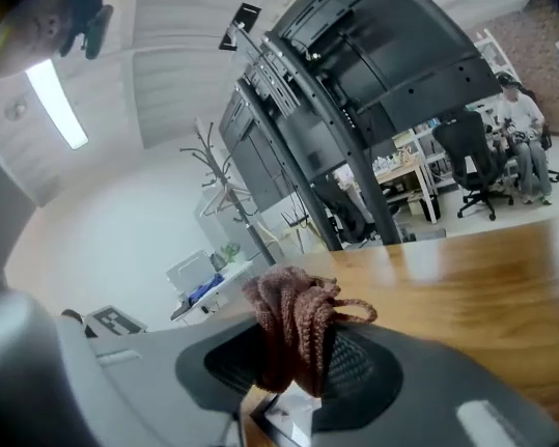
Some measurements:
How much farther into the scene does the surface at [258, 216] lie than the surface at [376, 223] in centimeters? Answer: around 72.2 cm
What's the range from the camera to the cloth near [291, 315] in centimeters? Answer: around 7.6 cm
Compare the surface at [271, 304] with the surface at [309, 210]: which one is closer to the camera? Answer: the surface at [271, 304]
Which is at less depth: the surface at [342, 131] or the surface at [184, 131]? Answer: the surface at [342, 131]
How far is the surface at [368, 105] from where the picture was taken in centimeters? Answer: around 34.6 cm
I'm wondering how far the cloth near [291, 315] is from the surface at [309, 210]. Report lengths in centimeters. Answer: around 47.8 cm
